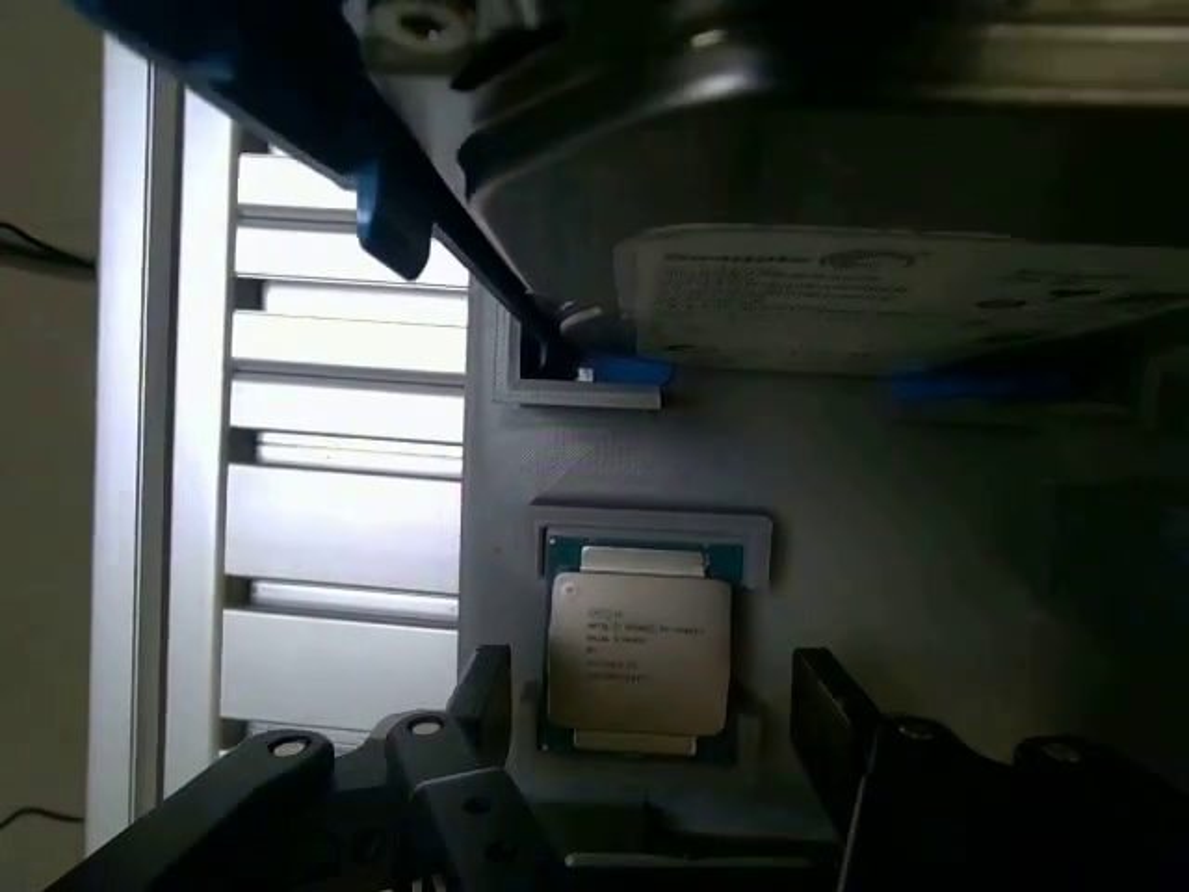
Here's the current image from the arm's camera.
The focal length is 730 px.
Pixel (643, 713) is 1.7 centimetres above the work surface.
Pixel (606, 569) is 1.6 centimetres above the work surface.
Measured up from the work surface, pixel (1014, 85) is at 14.4 centimetres.
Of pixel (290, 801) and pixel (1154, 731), pixel (290, 801) is higher.
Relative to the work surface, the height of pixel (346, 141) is 13.5 centimetres.
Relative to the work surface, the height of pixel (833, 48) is 14.5 centimetres.
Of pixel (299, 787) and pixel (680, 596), pixel (680, 596) is lower.
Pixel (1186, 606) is 0.0 centimetres above the work surface.
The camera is 18.0 centimetres above the work surface.
